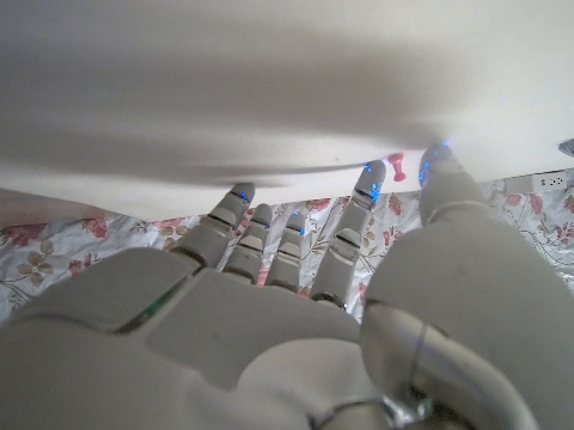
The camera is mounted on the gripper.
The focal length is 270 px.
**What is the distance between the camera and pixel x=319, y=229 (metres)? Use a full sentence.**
Relative to the camera, pixel x=319, y=229 sits at a depth of 0.567 metres.

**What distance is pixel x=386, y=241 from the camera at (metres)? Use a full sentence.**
From the viewpoint of this photo, pixel x=386, y=241 is 0.577 metres away.

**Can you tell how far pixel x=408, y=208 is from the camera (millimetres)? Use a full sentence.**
From where the picture was taken, pixel x=408, y=208 is about 596 millimetres away.

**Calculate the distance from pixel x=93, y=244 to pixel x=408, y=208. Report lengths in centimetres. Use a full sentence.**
The real-world distance between pixel x=93, y=244 and pixel x=408, y=208 is approximately 61.7 centimetres.

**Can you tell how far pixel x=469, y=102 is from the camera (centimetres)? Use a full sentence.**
The camera is separated from pixel x=469, y=102 by 8.0 centimetres.

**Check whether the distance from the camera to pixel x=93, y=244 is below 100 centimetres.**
Yep

